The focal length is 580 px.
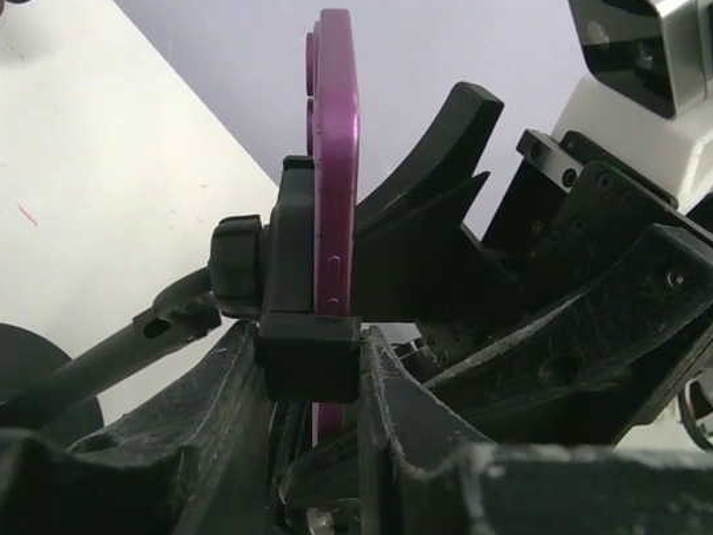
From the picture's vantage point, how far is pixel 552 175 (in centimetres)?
19.4

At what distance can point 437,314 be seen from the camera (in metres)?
0.234

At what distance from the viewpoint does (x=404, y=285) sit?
22.9 centimetres

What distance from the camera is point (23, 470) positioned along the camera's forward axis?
0.107ft

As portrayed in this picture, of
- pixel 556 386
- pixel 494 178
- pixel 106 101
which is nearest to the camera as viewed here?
pixel 556 386

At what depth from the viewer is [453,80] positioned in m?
0.620

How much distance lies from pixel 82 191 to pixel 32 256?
77mm

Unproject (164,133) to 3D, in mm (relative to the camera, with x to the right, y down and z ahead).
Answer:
(-176, -123, 518)

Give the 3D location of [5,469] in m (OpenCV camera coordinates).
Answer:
(-0.020, 0.012, 0.032)

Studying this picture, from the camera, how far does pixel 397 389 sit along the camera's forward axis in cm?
9.6

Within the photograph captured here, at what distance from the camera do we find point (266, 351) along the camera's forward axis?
0.386 ft

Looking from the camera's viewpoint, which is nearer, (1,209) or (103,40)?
(1,209)

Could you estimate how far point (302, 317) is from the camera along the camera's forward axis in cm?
12.4

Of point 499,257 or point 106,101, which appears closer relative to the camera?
point 499,257

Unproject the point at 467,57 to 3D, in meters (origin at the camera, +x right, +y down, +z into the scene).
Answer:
(0.116, -0.220, 0.607)

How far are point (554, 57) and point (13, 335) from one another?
0.557m

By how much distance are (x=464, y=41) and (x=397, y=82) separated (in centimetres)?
8.0

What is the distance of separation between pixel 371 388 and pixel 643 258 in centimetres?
8.0

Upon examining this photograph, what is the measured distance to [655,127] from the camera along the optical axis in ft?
0.550

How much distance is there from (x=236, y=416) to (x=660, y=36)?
13.5 cm

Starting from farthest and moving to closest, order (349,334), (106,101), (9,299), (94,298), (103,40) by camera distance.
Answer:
1. (103,40)
2. (106,101)
3. (94,298)
4. (9,299)
5. (349,334)

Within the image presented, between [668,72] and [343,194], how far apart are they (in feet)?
0.326

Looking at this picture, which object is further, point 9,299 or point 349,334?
point 9,299
